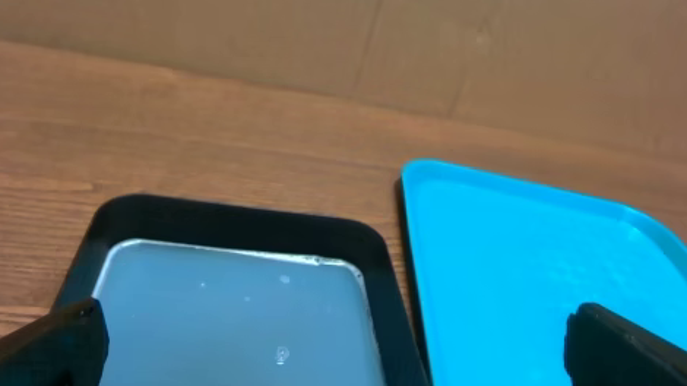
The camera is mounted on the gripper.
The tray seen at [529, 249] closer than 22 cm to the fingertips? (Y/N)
N
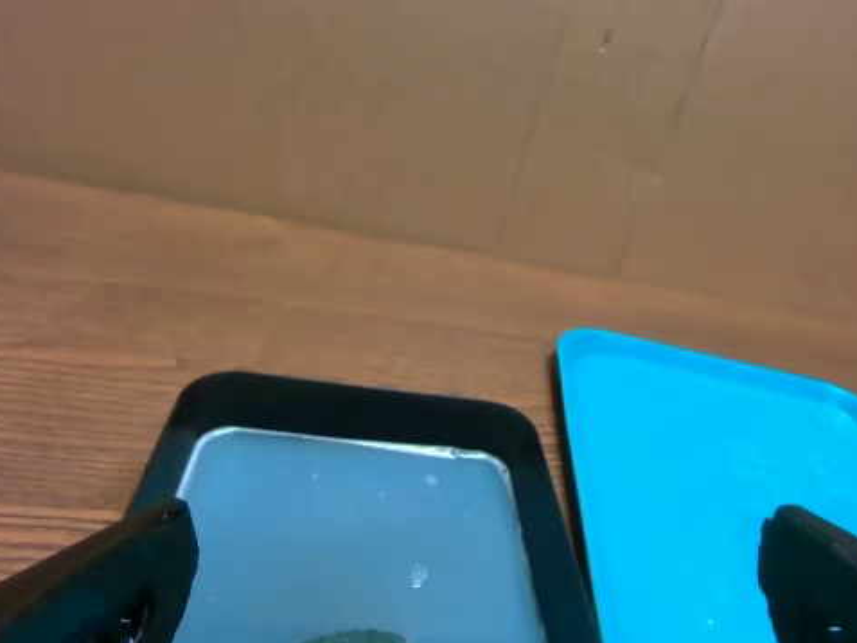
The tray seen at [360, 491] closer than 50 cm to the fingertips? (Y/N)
Y
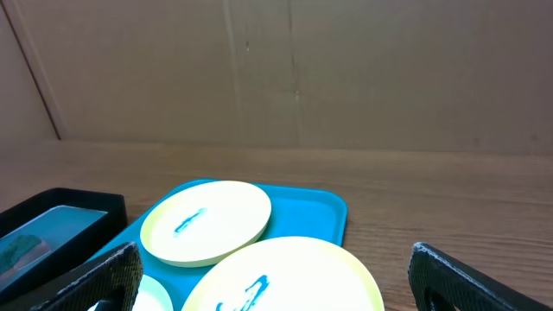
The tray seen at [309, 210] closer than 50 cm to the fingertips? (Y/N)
Y
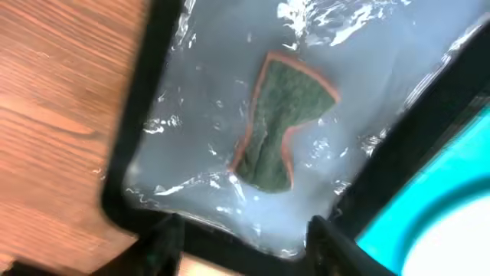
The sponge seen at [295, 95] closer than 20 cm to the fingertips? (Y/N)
Y
